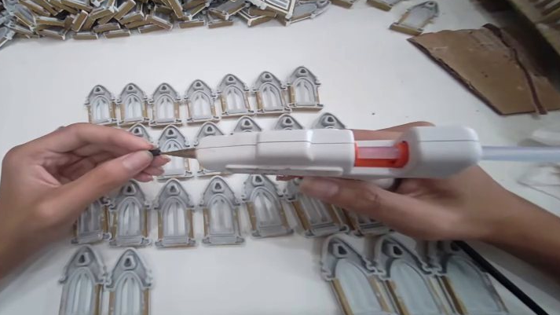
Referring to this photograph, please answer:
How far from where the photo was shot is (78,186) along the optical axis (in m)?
0.12

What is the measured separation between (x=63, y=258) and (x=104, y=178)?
0.463 ft

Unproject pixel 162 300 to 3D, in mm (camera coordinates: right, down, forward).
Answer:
(-92, 152, 187)

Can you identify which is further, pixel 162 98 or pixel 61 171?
pixel 162 98

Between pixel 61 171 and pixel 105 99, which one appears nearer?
pixel 61 171

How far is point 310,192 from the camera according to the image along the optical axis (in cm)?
14.4

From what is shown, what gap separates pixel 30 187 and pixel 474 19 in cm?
53.2

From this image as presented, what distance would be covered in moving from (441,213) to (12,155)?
9.73 inches

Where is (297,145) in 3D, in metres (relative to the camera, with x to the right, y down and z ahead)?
(0.006, -0.007, 0.114)

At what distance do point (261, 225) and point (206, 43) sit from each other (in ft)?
0.98

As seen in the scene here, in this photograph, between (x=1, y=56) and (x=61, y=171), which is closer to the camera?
(x=61, y=171)

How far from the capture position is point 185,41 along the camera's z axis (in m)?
0.30

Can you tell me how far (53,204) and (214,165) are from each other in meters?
0.10

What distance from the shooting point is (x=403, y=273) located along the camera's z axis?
0.778 ft

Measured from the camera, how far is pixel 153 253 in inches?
7.79

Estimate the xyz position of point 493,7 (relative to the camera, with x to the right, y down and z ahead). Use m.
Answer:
(0.249, -0.250, 0.398)

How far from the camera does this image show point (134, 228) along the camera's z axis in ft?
0.64

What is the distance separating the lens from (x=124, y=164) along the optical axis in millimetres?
133

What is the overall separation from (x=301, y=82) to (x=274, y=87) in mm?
33

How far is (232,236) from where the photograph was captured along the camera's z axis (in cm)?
21.4

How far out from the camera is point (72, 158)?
0.14 meters
